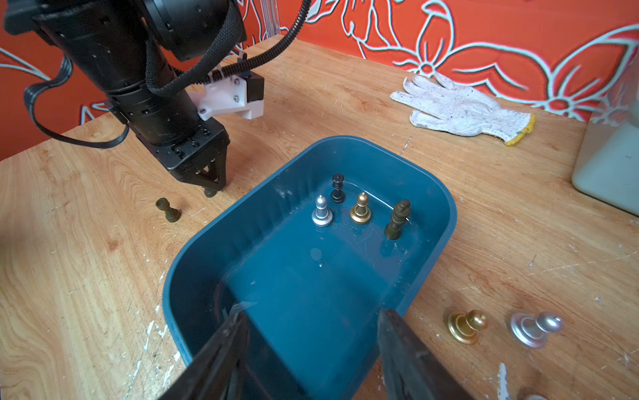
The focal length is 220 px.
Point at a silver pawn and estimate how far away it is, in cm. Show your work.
Location: (322, 214)
Endpoints: (320, 226), (326, 199)
Apparent span = √((326 - 320)² + (226 - 199)²) = 28 px
Real span ≈ 3.4 cm
Distance from the camera = focal length × real span / apparent span = 220 × 3.4 / 28 = 26.7 cm
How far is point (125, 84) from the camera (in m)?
0.17
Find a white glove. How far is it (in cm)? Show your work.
Location: (464, 111)
Endpoints: (405, 90), (520, 139)
Apparent span = √((520 - 405)² + (139 - 90)²) = 125 px
Real span ≈ 20.1 cm
Distance from the camera = focal length × real span / apparent span = 220 × 20.1 / 125 = 35.4 cm
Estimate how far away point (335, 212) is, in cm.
28.4
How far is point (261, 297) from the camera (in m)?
0.23
